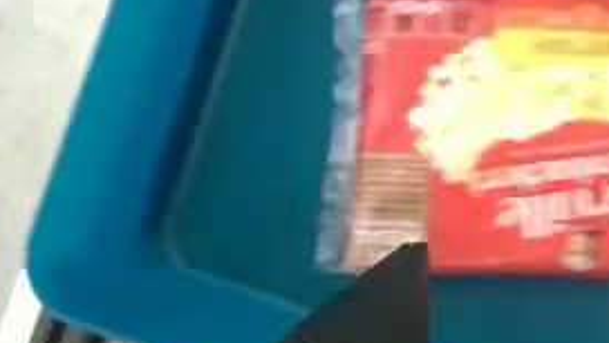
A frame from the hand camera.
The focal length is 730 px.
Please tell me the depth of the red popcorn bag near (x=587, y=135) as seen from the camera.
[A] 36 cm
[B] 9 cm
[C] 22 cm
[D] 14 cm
[C] 22 cm
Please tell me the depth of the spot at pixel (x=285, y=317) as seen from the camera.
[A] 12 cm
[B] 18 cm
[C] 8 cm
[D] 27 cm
[D] 27 cm
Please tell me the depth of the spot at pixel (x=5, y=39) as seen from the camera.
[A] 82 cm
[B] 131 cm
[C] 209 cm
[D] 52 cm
[B] 131 cm
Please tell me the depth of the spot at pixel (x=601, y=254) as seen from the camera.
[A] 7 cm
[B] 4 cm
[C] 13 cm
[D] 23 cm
[D] 23 cm
